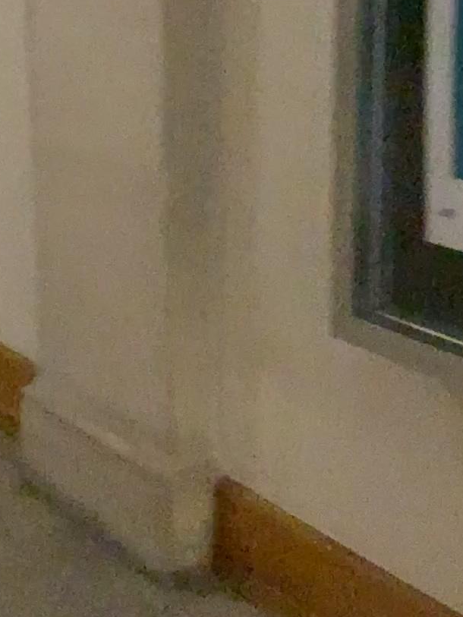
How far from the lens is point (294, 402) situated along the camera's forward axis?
251 cm

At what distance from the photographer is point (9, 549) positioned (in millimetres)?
2836

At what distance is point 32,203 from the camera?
307 centimetres

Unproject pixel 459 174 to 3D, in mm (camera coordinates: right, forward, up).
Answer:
(357, 1929, 211)

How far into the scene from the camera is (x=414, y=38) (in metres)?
1.93

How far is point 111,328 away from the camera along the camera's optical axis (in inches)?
108

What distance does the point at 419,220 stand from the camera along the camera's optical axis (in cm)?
203

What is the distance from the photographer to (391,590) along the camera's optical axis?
7.81ft

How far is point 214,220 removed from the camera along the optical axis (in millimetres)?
2492

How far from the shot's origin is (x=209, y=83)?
2.37 metres
